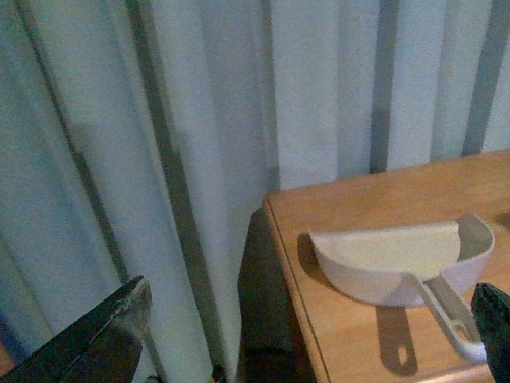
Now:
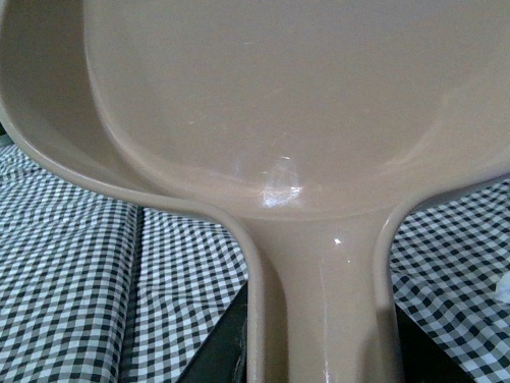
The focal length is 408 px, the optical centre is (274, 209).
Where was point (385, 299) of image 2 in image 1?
moved
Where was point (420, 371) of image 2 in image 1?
on the gripper
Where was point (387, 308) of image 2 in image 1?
on the gripper
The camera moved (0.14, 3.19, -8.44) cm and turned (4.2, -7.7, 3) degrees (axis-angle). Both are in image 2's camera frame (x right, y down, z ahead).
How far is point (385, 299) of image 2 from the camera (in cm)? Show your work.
Same point in image 1: it moved, so can't triangulate
Depth by eye ≈ 7.8 cm
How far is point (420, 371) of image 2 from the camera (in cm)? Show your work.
Same point in image 1: it moves with the camera, so can't triangulate
Depth by eye ≈ 6.9 cm
